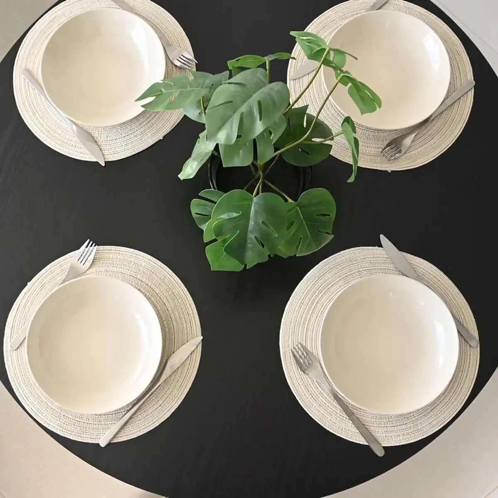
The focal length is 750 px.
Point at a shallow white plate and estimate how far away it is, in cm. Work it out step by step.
Location: (94, 344)
Opposite edges: (59, 404), (129, 285)
Size in pixels = sqrt((129 - 59)**2 + (404 - 285)**2) = 138 px
True size ~ 21.7 cm
Distance from the camera = focal length * true size / size in pixels = 750 * 21.7 / 138 = 117.9 cm
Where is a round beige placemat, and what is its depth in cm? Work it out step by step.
Location: (309, 329)
Opposite edges: (306, 275), (438, 428)
Size in pixels = sqrt((438 - 306)**2 + (428 - 275)**2) = 202 px
True size ~ 32.4 cm
Distance from the camera = focal length * true size / size in pixels = 750 * 32.4 / 202 = 120.3 cm
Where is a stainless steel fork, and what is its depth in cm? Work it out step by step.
Location: (319, 376)
Opposite edges: (294, 346), (382, 455)
Size in pixels = sqrt((382 - 294)**2 + (455 - 346)**2) = 140 px
True size ~ 22.1 cm
Distance from the camera = focal length * true size / size in pixels = 750 * 22.1 / 140 = 118.4 cm
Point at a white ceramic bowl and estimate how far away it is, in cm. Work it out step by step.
Location: (388, 344)
Opposite edges: (343, 289), (434, 398)
Size in pixels = sqrt((434 - 343)**2 + (398 - 289)**2) = 142 px
True size ~ 22.4 cm
Distance from the camera = focal length * true size / size in pixels = 750 * 22.4 / 142 = 118.3 cm
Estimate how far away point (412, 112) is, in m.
1.28
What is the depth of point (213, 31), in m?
1.32
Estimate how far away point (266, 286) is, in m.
1.23
